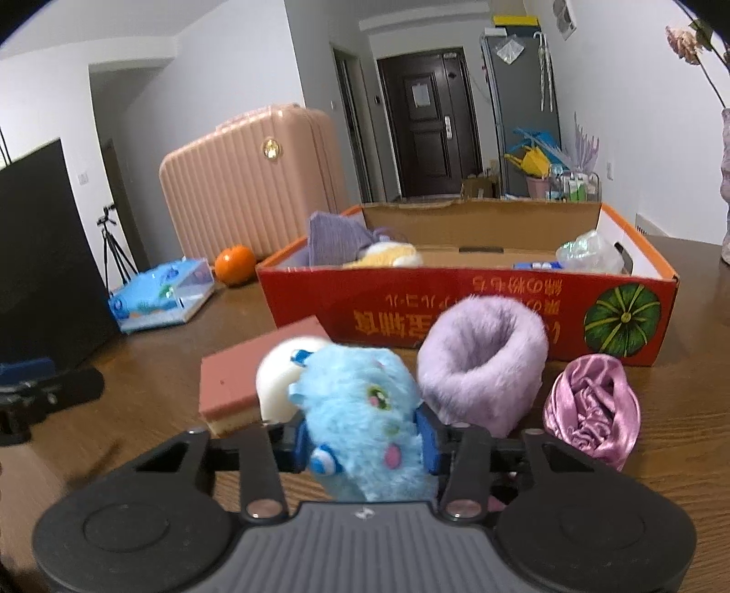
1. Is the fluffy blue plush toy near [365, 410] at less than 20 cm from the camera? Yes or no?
yes
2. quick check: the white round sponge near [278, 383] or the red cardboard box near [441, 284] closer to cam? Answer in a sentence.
Comparing the white round sponge near [278, 383] with the red cardboard box near [441, 284], the nearer to the camera is the white round sponge.
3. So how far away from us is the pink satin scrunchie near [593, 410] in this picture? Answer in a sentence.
The z-distance from the camera to the pink satin scrunchie near [593, 410] is 12.1 cm.
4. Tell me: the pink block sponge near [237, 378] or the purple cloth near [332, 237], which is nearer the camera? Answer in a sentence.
Between the pink block sponge near [237, 378] and the purple cloth near [332, 237], the one that comes first in depth is the pink block sponge.
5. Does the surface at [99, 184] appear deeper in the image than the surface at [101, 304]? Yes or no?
yes
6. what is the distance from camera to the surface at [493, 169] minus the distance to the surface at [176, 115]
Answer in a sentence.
From the camera, the surface at [493, 169] is more distant than the surface at [176, 115] by 128.5 cm.
